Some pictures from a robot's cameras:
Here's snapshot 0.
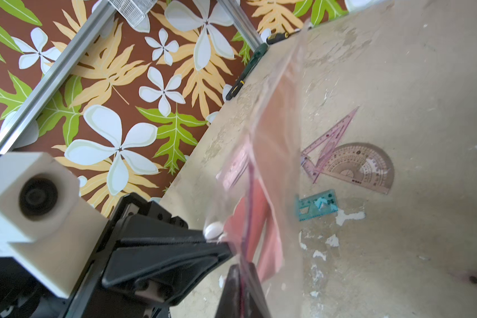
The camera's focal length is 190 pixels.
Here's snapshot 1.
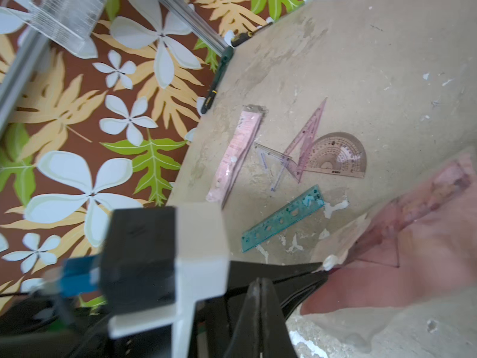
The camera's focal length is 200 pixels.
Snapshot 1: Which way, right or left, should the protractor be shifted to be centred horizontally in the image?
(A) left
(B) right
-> (A)
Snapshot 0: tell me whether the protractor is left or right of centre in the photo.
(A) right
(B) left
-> (A)
